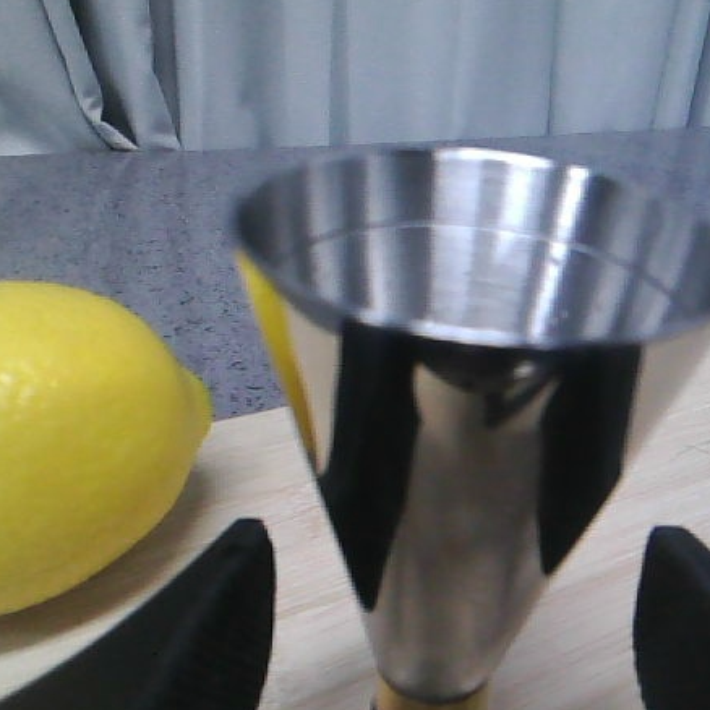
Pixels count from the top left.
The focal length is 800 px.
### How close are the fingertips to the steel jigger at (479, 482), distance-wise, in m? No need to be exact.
0.06 metres

